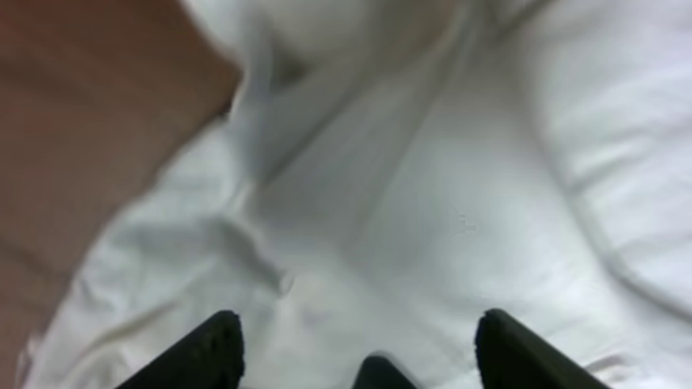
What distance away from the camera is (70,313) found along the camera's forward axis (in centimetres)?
17.4

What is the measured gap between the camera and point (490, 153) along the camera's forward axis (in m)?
0.18

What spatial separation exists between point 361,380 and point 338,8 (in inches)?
6.34

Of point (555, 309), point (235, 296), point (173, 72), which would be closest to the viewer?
point (173, 72)

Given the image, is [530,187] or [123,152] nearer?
[123,152]

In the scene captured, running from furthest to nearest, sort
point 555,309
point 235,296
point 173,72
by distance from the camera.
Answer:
point 555,309 > point 235,296 > point 173,72

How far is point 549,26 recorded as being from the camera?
0.17 m

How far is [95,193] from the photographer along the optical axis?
164 millimetres

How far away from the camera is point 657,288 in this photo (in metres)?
0.21

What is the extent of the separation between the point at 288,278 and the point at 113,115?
9.2 cm

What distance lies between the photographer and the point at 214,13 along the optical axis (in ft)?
0.50

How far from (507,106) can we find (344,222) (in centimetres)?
8.4

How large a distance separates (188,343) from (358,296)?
11.8cm

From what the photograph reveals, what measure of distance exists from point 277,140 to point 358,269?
0.06 m

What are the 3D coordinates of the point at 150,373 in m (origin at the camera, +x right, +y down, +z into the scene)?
(-0.030, 0.027, 0.066)

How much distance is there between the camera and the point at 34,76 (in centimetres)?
15.2

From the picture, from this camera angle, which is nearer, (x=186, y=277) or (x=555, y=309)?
(x=186, y=277)

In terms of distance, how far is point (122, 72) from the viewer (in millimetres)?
155

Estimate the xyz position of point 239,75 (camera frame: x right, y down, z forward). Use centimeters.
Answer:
(-4.0, -4.5, 16.0)

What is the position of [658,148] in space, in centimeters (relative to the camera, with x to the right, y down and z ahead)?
(14.3, -2.1, 18.7)

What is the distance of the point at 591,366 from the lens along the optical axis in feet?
0.70

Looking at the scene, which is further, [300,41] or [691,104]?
[691,104]

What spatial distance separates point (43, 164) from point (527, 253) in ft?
0.66
